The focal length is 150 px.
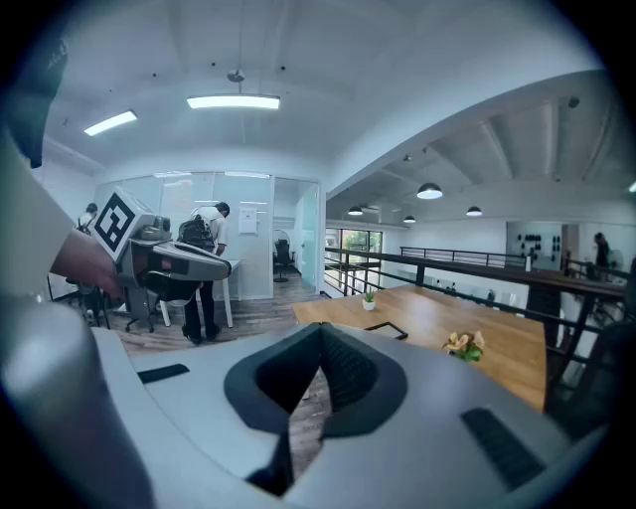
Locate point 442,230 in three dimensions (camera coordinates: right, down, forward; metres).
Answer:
(4.885, -0.814, 4.971)

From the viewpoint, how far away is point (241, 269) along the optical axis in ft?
8.062

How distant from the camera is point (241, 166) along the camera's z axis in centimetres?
231.7

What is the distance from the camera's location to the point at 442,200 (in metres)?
4.604

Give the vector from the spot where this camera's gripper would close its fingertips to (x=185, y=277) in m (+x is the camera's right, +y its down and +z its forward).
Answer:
(-0.152, -0.021, 0.034)

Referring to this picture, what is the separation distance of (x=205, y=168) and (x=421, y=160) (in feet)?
16.236

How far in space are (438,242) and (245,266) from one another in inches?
263.02

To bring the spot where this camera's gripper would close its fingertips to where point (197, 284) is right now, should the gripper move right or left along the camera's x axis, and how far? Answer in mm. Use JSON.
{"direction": "left", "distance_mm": 160}

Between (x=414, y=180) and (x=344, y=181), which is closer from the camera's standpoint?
(x=344, y=181)

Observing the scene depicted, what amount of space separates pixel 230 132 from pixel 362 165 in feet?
8.280

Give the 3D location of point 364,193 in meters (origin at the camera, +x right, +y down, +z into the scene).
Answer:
(1.758, -2.279, 5.628)

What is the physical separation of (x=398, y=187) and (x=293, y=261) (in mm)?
4681

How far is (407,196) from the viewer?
5376 millimetres

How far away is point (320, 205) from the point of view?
2892 millimetres

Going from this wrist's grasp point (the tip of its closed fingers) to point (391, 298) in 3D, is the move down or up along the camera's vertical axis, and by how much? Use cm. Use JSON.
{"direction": "down", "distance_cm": 24.7}

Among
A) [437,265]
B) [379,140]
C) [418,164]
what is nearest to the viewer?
[437,265]

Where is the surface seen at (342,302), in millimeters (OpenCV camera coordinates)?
(128, 299, 827)

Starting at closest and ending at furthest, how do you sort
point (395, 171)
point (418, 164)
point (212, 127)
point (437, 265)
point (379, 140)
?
1. point (437, 265)
2. point (379, 140)
3. point (212, 127)
4. point (418, 164)
5. point (395, 171)

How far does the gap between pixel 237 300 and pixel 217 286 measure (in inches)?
16.98

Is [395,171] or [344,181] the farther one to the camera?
[395,171]

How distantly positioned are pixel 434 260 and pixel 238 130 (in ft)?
11.784

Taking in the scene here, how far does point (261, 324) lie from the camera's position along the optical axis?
5.888ft

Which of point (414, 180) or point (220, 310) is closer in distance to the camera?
point (220, 310)

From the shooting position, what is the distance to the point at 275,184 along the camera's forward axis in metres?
2.922

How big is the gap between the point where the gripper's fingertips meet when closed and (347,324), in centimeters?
56.7

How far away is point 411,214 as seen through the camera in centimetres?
582.5

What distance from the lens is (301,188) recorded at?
3255mm
